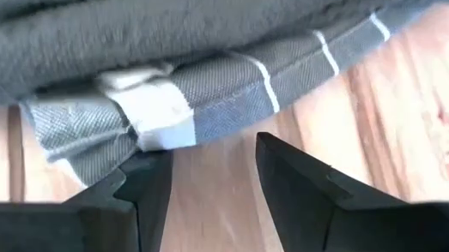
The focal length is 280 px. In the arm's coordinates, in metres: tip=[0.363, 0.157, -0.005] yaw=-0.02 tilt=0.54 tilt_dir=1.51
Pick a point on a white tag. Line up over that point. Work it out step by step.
White tag: pixel (160, 119)
Spot straight below the gripper: (217, 150)
Error right in the image: about -0.020 m
Error up in the image: about 0.009 m
Image right, in the arm's axes = (cos(yaw), sin(yaw)) = (cos(-0.02), sin(-0.02)) = (1.000, -0.020)
Image up, in the arm's axes = (-sin(yaw), cos(yaw)) = (0.020, 1.000)
Move = error right * image right + error up * image up = -0.020 * (1.000, -0.020) + 0.009 * (0.020, 1.000) = (-0.020, 0.009) m
New position = tip + move = (0.363, 0.157) + (-0.020, 0.009) = (0.343, 0.166) m
Distance to move = sqrt((-0.020)^2 + 0.009^2) = 0.022 m
Lined up already (within 0.02 m)? 0.022 >= 0.02, so no
